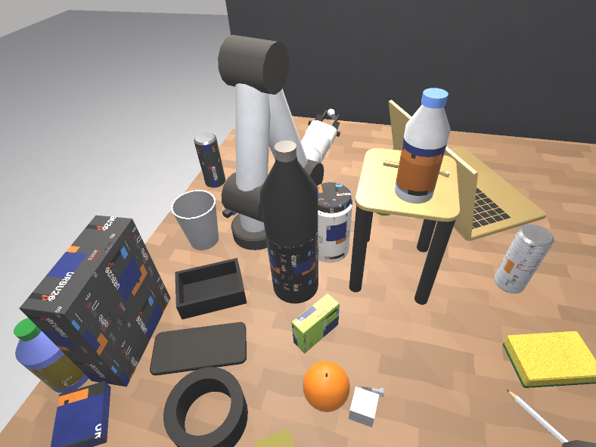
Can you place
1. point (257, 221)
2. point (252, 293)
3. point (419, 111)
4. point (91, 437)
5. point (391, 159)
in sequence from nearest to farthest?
point (419, 111), point (91, 437), point (391, 159), point (252, 293), point (257, 221)

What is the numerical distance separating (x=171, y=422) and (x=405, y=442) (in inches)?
12.77

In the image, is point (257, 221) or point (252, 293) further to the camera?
point (257, 221)

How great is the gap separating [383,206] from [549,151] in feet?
2.447

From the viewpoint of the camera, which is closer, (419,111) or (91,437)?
(419,111)

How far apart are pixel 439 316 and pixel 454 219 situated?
0.216 meters

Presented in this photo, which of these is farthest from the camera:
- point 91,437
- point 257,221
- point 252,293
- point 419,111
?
point 257,221

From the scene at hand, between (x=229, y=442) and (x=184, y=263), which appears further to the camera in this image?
(x=184, y=263)

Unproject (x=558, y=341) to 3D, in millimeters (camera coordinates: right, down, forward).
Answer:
(411, 186, 583)

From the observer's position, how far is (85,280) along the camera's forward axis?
478 mm

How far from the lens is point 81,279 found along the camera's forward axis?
48.0 cm

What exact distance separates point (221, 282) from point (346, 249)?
10.07 inches

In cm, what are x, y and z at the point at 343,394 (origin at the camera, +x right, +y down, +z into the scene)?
(6.4, 24.0, 51.9)

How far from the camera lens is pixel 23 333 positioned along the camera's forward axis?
19.94 inches

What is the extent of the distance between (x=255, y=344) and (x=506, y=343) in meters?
0.413

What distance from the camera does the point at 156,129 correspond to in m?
2.625

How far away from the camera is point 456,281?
70.8 centimetres

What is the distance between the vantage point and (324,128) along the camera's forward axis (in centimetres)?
90.8

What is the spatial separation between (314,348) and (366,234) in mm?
212

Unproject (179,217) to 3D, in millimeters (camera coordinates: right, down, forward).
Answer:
(-230, -12, 717)

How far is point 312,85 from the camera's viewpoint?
1.122m

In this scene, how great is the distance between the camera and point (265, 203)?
0.538m

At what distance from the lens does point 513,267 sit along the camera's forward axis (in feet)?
2.107
